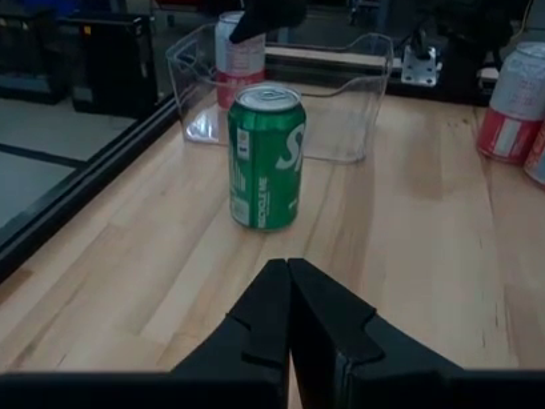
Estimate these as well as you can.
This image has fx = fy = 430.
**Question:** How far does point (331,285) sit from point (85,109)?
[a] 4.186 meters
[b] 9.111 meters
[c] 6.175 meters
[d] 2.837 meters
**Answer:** d

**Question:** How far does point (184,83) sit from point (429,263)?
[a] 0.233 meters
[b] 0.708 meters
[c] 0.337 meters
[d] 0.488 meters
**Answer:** c

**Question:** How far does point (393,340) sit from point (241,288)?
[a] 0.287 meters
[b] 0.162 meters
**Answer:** a

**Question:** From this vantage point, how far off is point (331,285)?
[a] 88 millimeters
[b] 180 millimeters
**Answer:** a

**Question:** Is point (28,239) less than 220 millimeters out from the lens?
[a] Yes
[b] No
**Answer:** b

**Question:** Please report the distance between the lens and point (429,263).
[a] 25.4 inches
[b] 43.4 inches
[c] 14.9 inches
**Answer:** c

